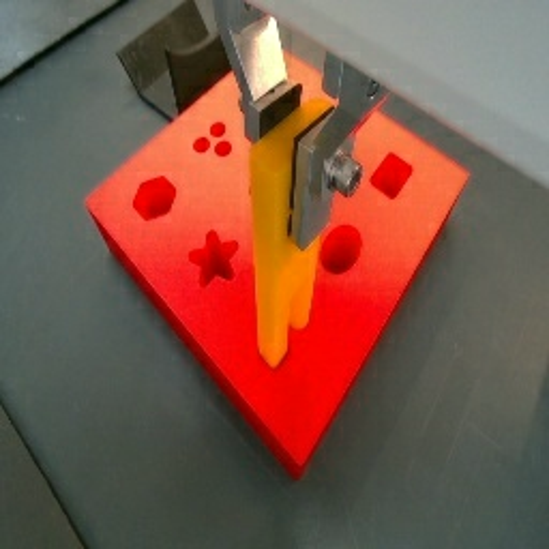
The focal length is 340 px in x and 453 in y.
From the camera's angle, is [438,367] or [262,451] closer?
[262,451]

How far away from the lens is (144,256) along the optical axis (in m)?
0.252

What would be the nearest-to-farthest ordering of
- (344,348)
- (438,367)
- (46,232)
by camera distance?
(344,348), (438,367), (46,232)

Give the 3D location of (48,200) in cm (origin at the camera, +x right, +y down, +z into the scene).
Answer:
(-22.5, -5.9, 34.1)

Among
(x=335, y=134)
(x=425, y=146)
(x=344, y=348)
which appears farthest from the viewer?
(x=425, y=146)

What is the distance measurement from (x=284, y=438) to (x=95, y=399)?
155mm

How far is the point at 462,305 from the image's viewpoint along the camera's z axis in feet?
0.940

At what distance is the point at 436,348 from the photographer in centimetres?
27.2

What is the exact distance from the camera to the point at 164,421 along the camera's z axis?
0.828ft

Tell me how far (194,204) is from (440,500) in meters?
0.242

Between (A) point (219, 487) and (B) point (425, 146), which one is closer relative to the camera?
(A) point (219, 487)

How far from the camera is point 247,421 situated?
251 mm

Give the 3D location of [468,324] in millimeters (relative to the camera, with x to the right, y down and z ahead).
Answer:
(168, 30, 279)

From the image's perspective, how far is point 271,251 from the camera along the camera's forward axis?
5.63 inches

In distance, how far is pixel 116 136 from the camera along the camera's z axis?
37.7 centimetres

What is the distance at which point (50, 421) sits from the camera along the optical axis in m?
0.253

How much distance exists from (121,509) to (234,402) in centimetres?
9.4

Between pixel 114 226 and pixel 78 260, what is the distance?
0.248 ft

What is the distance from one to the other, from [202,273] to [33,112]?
30.5cm

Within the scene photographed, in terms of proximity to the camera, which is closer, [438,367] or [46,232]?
[438,367]

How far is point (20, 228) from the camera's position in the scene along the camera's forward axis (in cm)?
32.7

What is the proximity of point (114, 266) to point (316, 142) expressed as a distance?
0.257 m

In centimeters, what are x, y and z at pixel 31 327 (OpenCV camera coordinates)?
(-20.3, 3.2, 28.5)
